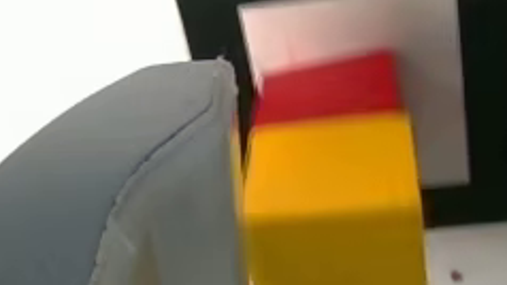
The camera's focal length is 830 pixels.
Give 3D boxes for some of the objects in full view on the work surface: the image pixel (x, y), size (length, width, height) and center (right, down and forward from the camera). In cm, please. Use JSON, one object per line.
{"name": "red block", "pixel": [369, 81], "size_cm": [4.0, 0.4, 3.0], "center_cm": [2.1, -1.6, 23.8]}

